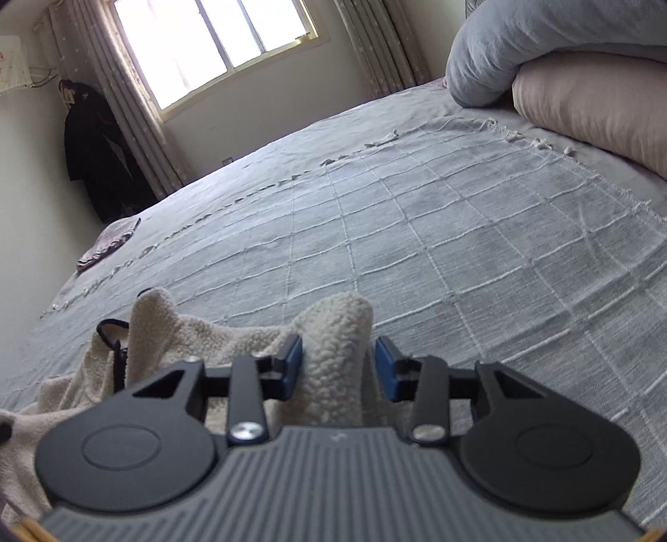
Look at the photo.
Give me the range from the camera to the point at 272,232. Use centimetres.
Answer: 44.8 cm
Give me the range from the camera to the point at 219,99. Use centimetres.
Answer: 188.7 cm
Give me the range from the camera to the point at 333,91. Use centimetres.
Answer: 195.7 cm
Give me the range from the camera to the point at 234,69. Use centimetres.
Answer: 183.1 cm
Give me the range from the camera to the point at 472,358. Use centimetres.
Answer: 17.8 cm
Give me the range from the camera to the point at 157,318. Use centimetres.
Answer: 27.2 cm
